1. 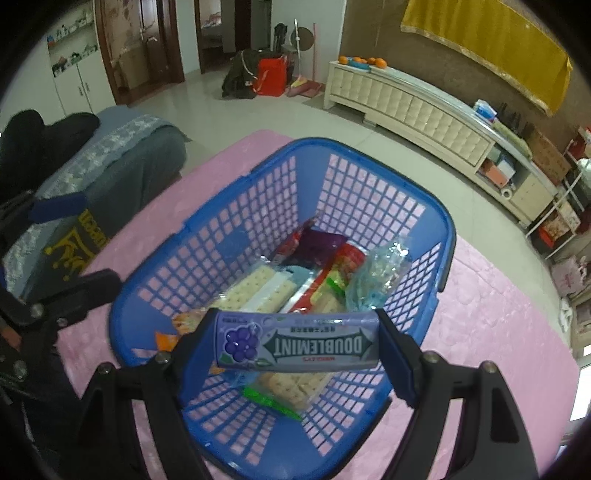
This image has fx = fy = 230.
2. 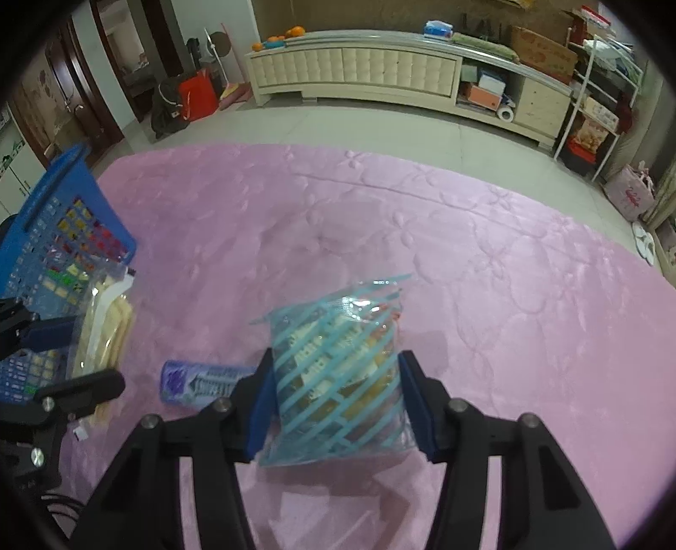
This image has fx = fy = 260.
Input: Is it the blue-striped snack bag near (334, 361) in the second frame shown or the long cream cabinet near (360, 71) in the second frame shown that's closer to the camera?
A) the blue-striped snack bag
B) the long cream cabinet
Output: A
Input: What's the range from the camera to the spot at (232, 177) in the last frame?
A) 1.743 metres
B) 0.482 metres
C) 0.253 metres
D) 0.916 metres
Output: C
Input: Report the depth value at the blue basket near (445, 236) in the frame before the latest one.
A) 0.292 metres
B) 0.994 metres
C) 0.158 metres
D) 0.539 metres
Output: C
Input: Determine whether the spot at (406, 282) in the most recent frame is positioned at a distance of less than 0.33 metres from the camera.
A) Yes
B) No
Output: A
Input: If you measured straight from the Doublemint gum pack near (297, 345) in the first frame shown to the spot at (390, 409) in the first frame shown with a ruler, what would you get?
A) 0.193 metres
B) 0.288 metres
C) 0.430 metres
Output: A
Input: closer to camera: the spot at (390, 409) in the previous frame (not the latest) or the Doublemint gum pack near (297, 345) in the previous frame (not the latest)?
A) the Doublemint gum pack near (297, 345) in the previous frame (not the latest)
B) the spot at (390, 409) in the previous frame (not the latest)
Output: A
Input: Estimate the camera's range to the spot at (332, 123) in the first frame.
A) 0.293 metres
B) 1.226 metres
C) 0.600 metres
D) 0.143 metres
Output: B
